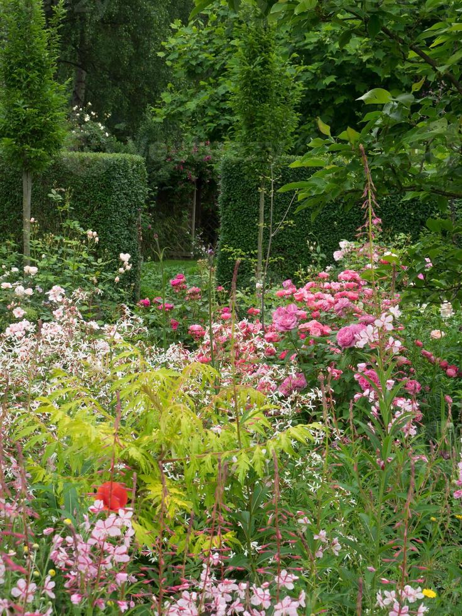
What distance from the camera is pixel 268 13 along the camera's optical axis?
3004mm

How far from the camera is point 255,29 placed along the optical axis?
7680mm

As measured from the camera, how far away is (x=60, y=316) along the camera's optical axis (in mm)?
3664

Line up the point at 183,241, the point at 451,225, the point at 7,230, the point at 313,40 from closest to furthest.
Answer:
1. the point at 451,225
2. the point at 7,230
3. the point at 313,40
4. the point at 183,241

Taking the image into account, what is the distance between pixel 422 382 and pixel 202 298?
3240mm

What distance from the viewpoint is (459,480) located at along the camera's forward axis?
2.12 meters

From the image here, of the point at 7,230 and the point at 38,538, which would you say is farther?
the point at 7,230

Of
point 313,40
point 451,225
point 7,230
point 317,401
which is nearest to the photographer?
point 451,225

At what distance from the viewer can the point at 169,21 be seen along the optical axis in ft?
74.9

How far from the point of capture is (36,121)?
7992 mm

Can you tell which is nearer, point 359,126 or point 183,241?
point 359,126

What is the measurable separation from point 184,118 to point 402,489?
11976mm

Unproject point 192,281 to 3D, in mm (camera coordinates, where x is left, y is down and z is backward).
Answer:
(631, -429, -10688)

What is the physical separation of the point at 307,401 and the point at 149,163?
14.8 meters

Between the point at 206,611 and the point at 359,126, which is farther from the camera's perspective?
the point at 359,126

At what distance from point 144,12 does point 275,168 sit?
15.6 m

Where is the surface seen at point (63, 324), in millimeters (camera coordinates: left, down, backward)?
(957, 95, -3701)

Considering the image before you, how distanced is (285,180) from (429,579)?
8.66 metres

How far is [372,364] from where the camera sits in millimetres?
1924

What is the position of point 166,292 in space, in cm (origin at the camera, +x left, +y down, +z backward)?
(84, -20, -851)

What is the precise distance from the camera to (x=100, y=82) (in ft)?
74.4

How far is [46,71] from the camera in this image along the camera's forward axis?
26.7 feet

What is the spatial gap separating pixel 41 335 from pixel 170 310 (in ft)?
10.6
